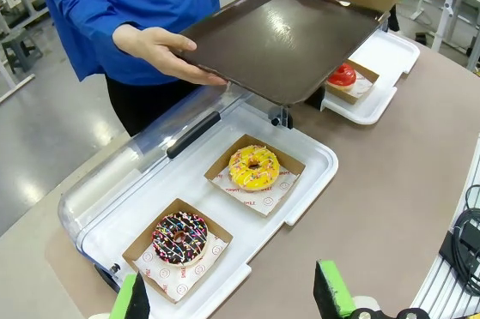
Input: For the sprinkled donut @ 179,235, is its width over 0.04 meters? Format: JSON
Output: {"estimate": true}
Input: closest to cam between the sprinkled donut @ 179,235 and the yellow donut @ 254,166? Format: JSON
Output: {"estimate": "sprinkled donut"}
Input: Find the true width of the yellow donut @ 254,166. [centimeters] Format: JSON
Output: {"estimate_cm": 9.2}
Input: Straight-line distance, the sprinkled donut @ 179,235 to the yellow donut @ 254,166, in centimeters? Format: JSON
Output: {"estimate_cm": 19.1}
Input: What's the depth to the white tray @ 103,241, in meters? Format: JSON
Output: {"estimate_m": 0.546}
